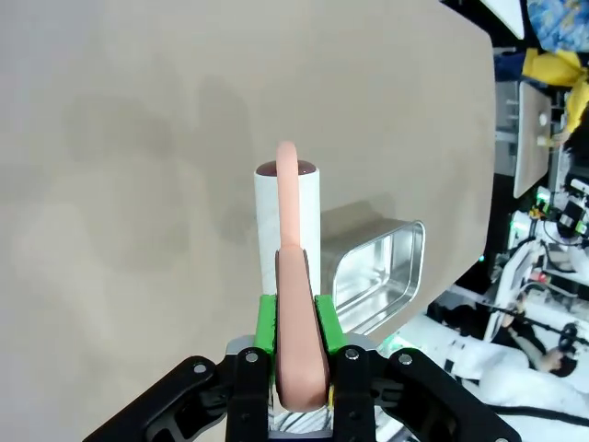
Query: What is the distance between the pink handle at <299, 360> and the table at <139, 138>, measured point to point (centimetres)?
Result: ~20.9 cm
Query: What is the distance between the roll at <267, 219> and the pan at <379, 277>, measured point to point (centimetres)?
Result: ~33.2 cm
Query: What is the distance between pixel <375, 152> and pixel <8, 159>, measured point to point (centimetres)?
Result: ~39.6 cm
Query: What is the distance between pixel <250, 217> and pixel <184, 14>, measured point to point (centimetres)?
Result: ~19.7 cm
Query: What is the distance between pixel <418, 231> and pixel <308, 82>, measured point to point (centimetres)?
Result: ~24.7 cm
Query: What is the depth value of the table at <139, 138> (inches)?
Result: Maybe 9.2 in.
